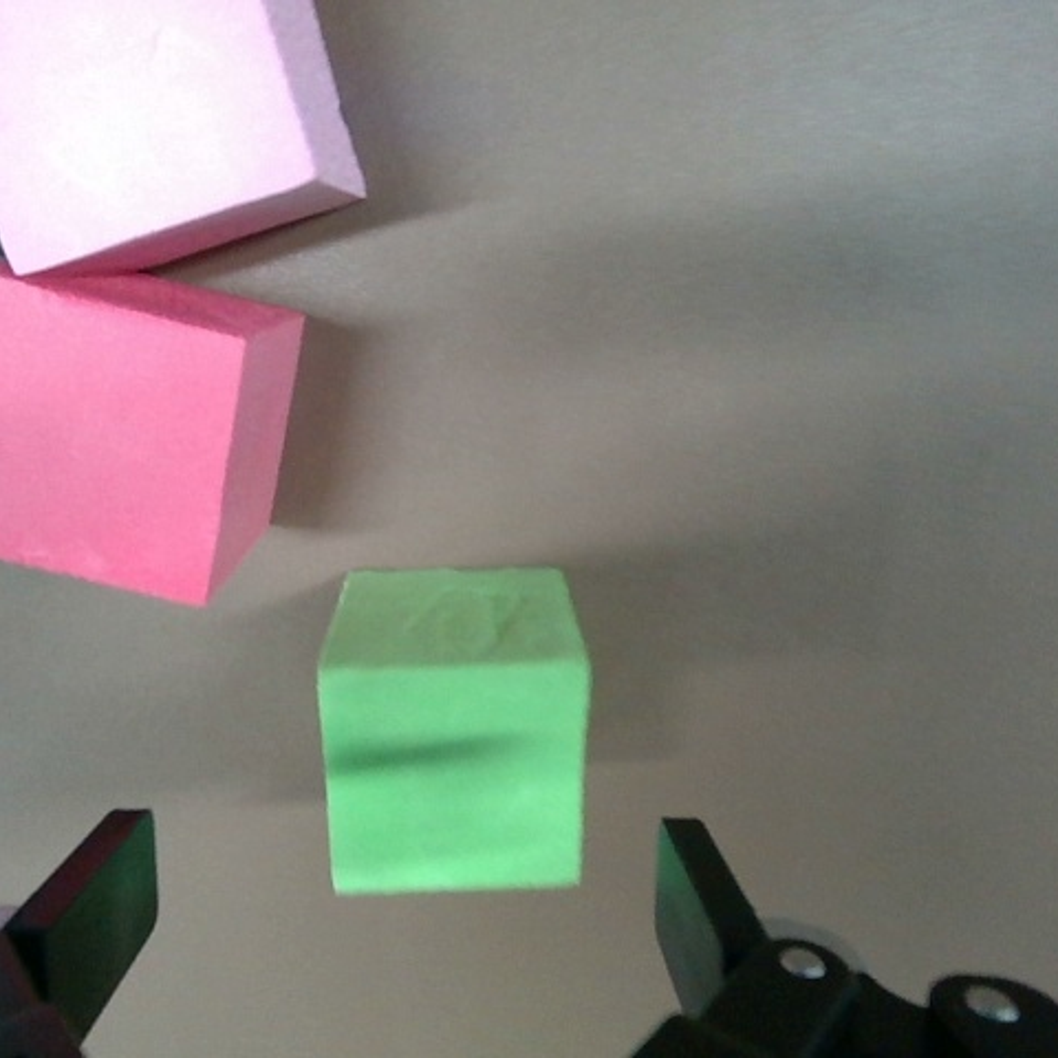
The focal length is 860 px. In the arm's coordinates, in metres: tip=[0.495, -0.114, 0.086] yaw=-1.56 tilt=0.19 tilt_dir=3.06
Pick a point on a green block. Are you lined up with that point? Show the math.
Green block: at (457, 671)
Where the gripper would land: (417, 774)
Offset right in the image ≈ 0.009 m
Offset up in the image ≈ 0.026 m
Image right, in the arm's axes = (cos(yaw), sin(yaw)) = (cos(-1.56), sin(-1.56)) = (0.011, -1.000)
Image up, in the arm's axes = (-sin(yaw), cos(yaw)) = (1.000, 0.011)
Move = offset right × image right + offset up × image up = 0.009 × (0.011, -1.000) + 0.026 × (1.000, 0.011) = (0.026, -0.009) m
New position = tip + move = (0.495, -0.114) + (0.026, -0.009) = (0.521, -0.123) m
Length of the move = √(0.026² + (-0.009)²) = 0.028 m
Lined up (within 0.02 m)? 0.028 ≥ 0.02, so no
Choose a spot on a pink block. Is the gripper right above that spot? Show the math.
Pink block: at (113, 406)
Where the gripper would land: (417, 774)
Offset right in the image ≈ -0.059 m
Offset up in the image ≈ 0.084 m
Image right, in the arm's axes = (cos(yaw), sin(yaw)) = (cos(-1.56), sin(-1.56)) = (0.011, -1.000)
Image up, in the arm's axes = (-sin(yaw), cos(yaw)) = (1.000, 0.011)
Move = offset right × image right + offset up × image up = -0.059 × (0.011, -1.000) + 0.084 × (1.000, 0.011) = (0.083, 0.060) m
New position = tip + move = (0.495, -0.114) + (0.083, 0.060) = (0.578, -0.054) m
Length of the move = √(0.083² + 0.060²) = 0.102 m
Lined up (within 0.02 m)? 0.102 ≥ 0.02, so no
